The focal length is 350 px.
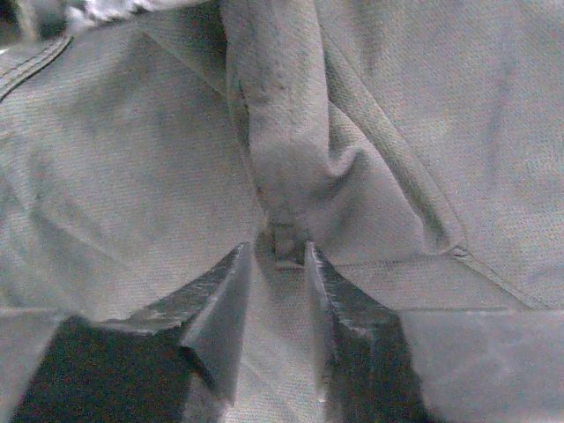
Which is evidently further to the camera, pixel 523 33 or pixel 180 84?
pixel 180 84

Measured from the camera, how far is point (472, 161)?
0.444 feet

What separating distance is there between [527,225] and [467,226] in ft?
0.07

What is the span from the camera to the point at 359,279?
0.508 feet

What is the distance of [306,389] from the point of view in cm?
17.3

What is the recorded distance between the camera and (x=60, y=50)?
155mm

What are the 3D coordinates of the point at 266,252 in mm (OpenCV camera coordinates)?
(-10, 20, 160)

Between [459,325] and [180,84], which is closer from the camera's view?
[459,325]

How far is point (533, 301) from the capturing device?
0.14 m

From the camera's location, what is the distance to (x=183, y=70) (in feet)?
0.48

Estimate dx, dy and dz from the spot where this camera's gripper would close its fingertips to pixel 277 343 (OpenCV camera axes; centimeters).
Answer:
(-0.1, 4.7, 2.1)

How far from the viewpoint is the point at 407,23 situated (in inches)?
5.05

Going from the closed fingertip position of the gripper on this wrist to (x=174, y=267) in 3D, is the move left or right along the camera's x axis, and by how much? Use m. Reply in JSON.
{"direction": "left", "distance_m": 0.051}

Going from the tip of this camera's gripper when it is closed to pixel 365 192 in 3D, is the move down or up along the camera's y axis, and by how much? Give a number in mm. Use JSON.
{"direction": "up", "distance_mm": 25}

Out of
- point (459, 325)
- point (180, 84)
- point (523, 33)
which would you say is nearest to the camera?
point (459, 325)

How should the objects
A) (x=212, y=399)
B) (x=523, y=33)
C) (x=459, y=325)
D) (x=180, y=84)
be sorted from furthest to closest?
(x=180, y=84), (x=523, y=33), (x=212, y=399), (x=459, y=325)

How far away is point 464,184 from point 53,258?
20.4cm

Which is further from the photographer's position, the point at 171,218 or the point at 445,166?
the point at 171,218

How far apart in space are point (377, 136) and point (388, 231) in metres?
0.04

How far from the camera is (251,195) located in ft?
0.51

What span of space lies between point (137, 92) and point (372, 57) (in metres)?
0.10

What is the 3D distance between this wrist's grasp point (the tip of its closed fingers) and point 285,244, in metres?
0.006

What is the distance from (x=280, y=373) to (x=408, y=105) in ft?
0.46

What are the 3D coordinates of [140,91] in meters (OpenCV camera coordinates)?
(-0.066, -0.053, 0.153)

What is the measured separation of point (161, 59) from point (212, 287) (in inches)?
4.19

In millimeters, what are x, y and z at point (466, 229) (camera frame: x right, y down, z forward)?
(73, 8, 142)

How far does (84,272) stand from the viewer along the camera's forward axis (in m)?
0.18
